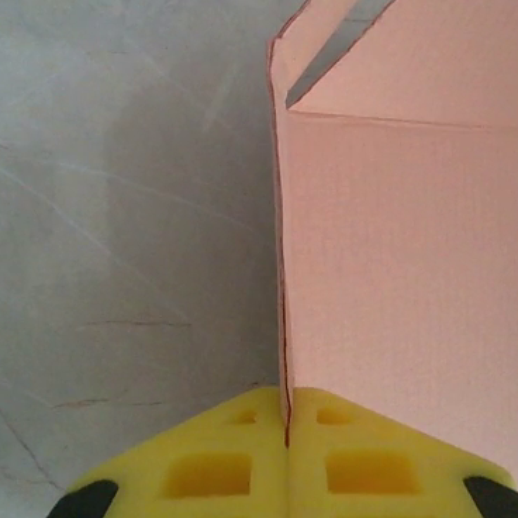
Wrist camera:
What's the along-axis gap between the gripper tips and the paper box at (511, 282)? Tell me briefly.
That'd be 7.2 centimeters.

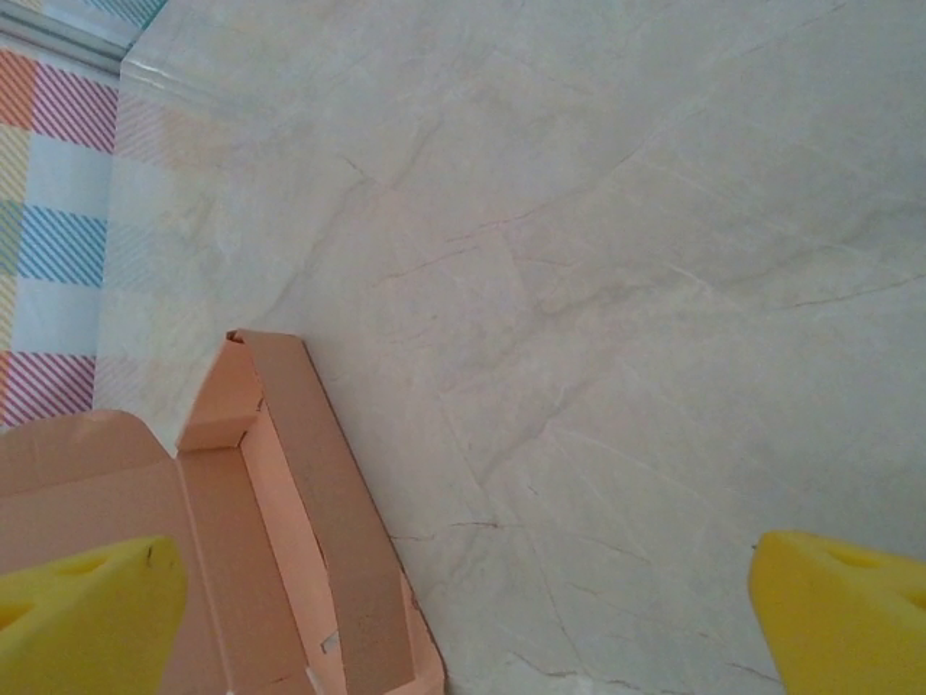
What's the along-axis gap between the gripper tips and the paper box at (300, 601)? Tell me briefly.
That'd be 14.7 centimeters.

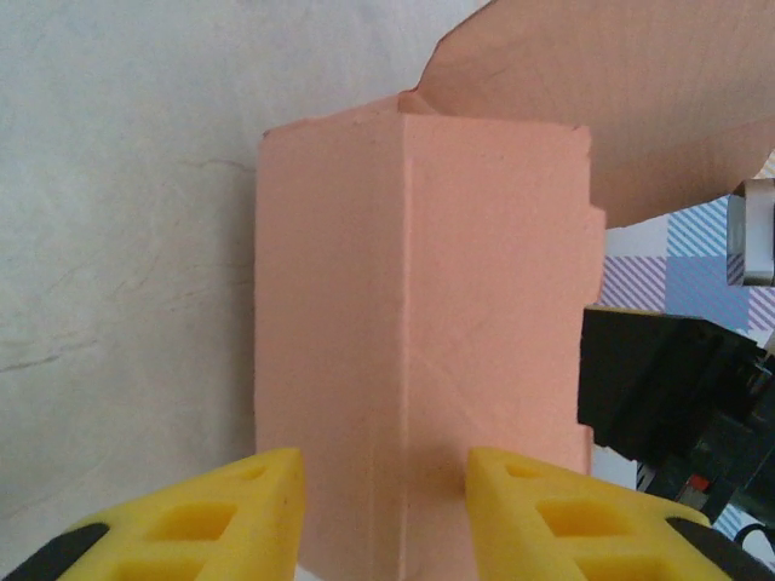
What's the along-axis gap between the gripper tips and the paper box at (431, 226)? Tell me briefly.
That'd be 1.8 centimeters.

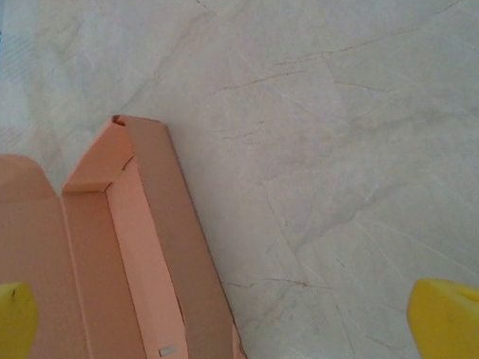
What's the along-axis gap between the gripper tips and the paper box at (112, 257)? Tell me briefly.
That'd be 16.6 centimeters.

